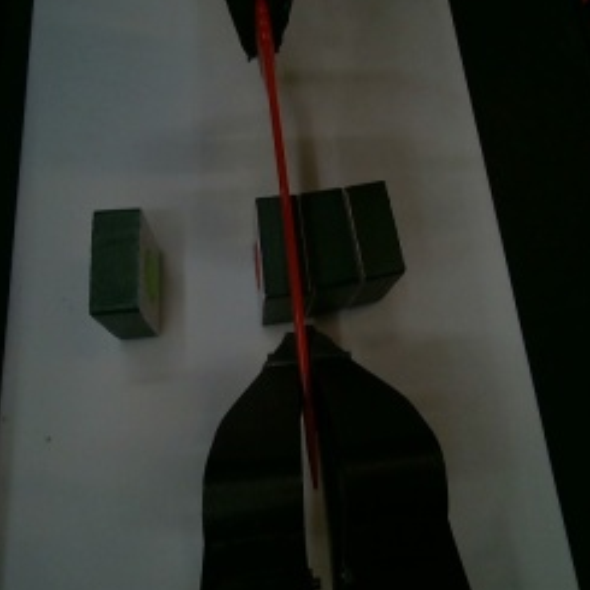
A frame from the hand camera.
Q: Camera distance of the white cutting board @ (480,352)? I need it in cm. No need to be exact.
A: That's 19 centimeters.
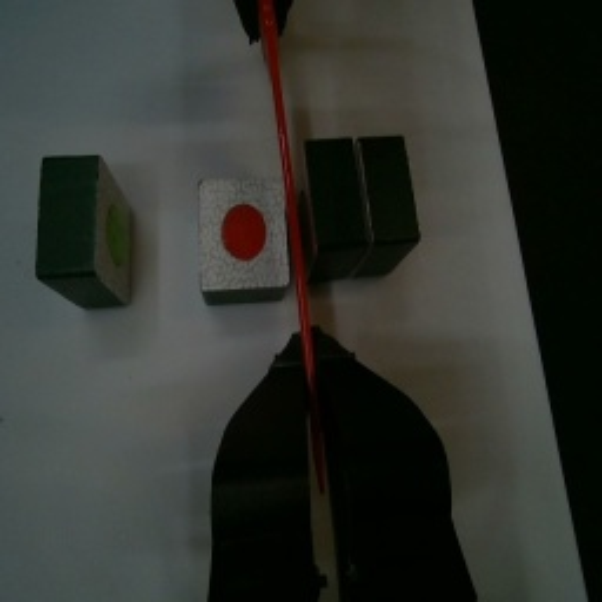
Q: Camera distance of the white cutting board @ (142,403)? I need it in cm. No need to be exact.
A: That's 14 centimeters.
